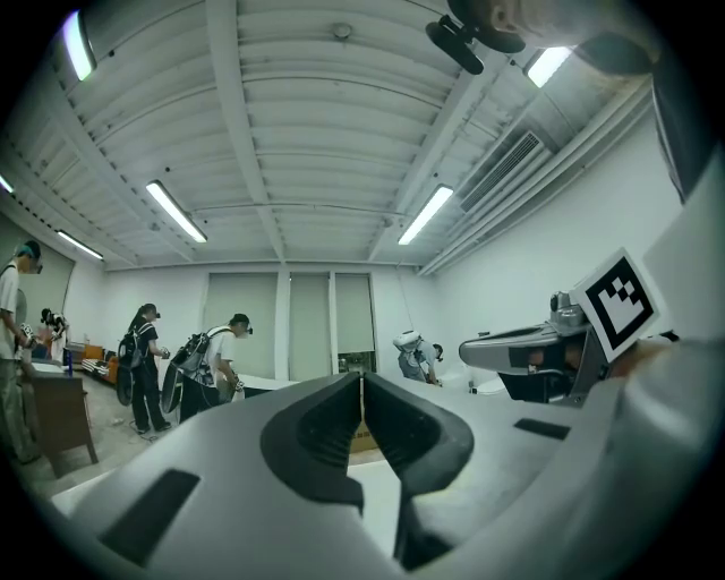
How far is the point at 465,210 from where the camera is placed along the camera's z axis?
2029mm

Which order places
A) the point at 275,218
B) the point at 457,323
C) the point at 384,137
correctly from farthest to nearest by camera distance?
1. the point at 457,323
2. the point at 275,218
3. the point at 384,137

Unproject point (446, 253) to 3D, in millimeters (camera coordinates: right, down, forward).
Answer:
(1578, -672, 2926)

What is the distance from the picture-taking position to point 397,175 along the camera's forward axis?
179.6 cm

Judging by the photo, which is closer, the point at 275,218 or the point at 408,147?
the point at 408,147

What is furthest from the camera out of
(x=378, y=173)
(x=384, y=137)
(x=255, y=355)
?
(x=255, y=355)

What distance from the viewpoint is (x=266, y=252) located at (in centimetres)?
304.8

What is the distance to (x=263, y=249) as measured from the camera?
9.899ft

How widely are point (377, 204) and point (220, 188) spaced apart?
208.5 cm

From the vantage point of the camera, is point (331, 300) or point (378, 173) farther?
point (331, 300)

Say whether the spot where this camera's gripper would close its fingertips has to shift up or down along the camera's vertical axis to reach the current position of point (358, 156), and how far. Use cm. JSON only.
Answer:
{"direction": "up", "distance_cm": 146.5}

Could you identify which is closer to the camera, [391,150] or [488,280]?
[391,150]

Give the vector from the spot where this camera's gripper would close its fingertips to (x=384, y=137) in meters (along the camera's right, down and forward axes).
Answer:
(0.221, -1.550, 1.237)

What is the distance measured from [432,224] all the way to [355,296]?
2012 millimetres

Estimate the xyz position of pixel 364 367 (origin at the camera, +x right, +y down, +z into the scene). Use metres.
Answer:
(0.057, 1.508, 3.123)

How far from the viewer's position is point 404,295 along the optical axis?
144.05 inches

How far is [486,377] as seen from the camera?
2349mm

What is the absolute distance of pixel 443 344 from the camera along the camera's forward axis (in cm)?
341.3

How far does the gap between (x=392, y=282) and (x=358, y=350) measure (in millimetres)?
1605

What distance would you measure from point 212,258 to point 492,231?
5.150 m

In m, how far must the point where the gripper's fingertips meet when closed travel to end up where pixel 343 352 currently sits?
3.252

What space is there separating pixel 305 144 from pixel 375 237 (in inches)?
72.92

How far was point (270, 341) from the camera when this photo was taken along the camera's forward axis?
9.513 feet

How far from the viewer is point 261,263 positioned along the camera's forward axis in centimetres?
320.5

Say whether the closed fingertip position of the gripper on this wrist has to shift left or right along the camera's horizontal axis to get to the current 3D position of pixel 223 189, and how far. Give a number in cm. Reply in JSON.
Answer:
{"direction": "left", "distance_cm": 169.5}

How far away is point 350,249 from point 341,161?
6.213 ft

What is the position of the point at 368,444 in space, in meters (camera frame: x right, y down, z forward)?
(0.074, 1.531, 1.342)
